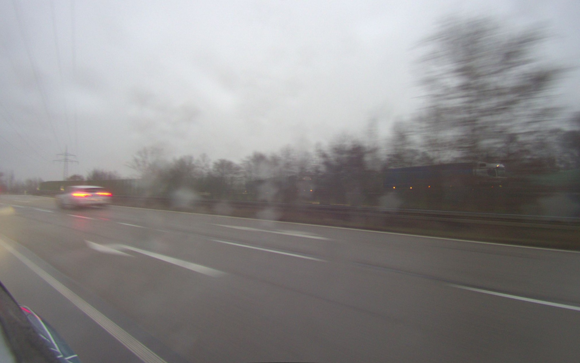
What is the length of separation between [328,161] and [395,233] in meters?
38.0

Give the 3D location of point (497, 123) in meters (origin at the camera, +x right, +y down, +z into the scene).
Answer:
(8.54, -2.21, 12.12)

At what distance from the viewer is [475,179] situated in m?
12.6

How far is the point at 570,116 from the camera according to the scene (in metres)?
12.7

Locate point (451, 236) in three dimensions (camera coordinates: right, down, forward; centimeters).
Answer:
(449, 147, 816)

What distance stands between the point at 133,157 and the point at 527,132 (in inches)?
2438

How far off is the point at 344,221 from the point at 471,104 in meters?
7.52

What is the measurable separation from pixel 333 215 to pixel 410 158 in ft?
41.3

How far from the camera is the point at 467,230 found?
901 centimetres

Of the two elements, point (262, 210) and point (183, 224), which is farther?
point (262, 210)

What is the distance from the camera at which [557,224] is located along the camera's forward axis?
24.1 ft

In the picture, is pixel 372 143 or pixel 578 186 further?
pixel 372 143

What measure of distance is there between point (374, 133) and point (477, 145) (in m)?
13.9

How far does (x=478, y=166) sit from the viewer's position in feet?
44.6

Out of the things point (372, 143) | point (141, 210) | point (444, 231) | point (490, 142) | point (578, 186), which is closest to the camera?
point (578, 186)

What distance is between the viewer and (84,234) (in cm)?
937

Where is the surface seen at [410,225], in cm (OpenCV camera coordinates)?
(409, 143, 987)

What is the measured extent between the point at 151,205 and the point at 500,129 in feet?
64.7

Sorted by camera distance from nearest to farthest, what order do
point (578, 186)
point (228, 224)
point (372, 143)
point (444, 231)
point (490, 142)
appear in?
point (578, 186)
point (444, 231)
point (228, 224)
point (490, 142)
point (372, 143)

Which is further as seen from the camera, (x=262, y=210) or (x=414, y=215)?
(x=262, y=210)

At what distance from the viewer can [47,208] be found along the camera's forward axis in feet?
68.0

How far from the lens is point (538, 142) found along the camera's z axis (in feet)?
37.2

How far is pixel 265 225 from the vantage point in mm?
10657
